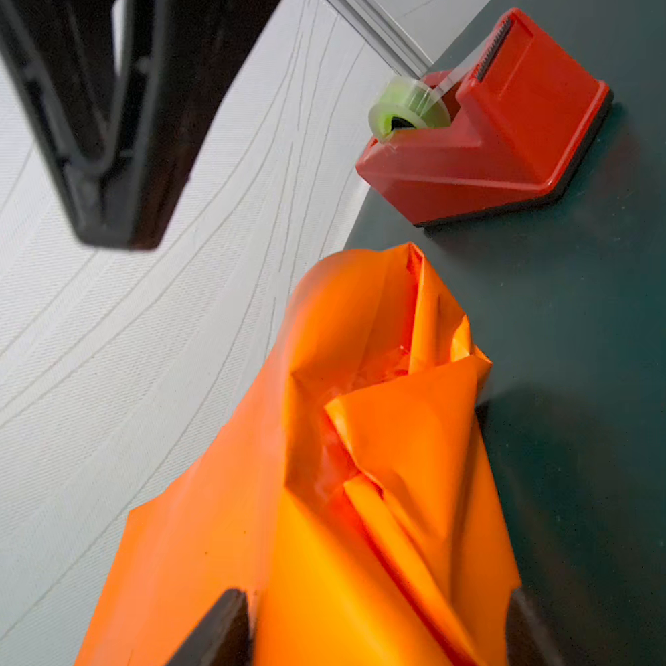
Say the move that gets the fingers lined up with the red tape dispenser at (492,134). right by 54 millimetres, then up by 84 millimetres
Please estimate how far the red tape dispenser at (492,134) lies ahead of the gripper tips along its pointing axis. 171 millimetres
